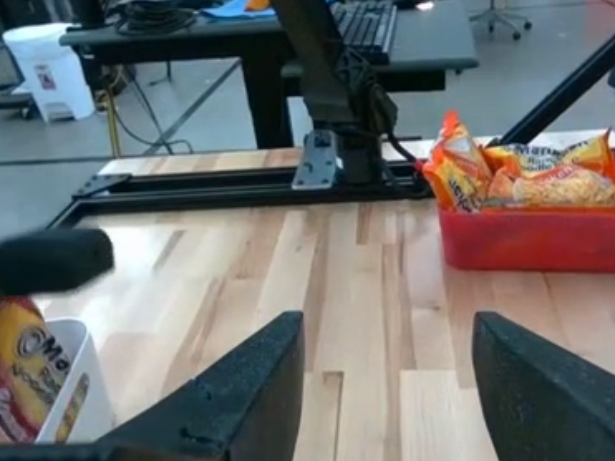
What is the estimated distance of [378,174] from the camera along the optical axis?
0.66 meters

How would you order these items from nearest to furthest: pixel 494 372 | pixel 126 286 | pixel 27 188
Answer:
pixel 494 372 < pixel 126 286 < pixel 27 188

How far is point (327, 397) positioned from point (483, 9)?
198.67 inches

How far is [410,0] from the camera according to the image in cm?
134.5

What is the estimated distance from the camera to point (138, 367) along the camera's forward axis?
45.8cm

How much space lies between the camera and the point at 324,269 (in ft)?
1.79

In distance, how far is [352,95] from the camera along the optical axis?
56.9cm

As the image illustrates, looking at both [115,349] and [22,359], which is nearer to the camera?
[22,359]

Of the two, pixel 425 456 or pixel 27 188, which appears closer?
pixel 425 456

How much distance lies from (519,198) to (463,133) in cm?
9.7

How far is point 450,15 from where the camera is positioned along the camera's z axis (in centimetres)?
123.0

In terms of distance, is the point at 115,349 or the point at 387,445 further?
the point at 115,349

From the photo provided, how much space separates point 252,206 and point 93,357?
0.33 meters

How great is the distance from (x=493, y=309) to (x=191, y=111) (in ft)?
11.13

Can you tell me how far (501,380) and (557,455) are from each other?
0.02 meters

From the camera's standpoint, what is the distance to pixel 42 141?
3.69 meters

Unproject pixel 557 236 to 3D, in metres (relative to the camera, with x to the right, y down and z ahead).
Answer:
(0.225, 0.005, 0.469)

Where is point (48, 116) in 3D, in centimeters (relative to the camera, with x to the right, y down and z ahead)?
(-188.1, -82.8, 403.8)

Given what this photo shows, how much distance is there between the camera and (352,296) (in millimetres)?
503

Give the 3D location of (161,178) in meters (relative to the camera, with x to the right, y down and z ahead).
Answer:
(-0.200, -0.072, 0.755)

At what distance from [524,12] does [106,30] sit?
4.73 m

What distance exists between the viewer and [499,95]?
125.50 inches

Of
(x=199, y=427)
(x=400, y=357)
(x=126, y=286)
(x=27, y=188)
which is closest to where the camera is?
(x=199, y=427)
